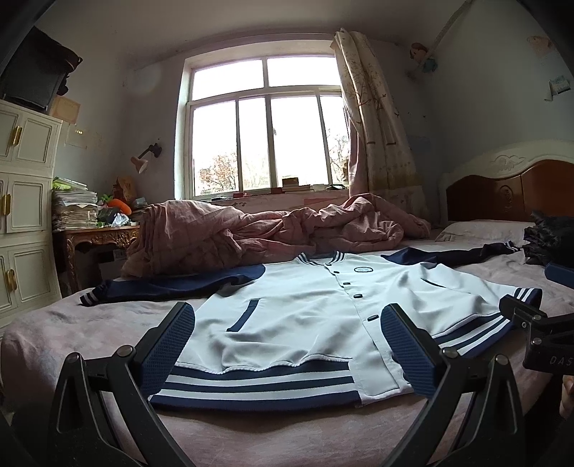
From this vantage point, how far off is point (354,119) in feet? Roughly is fine. 5
Compared with point (367,269), is point (468,162) farther from the camera? (Y/N) Y
Which of the two, point (393,169) or point (199,190), is further from the camera? point (199,190)
How far back from the lens is point (271,198) in feet? Roughly is fine. 5
Find the depth of point (323,92). Use feet. Roughly is fine. 5
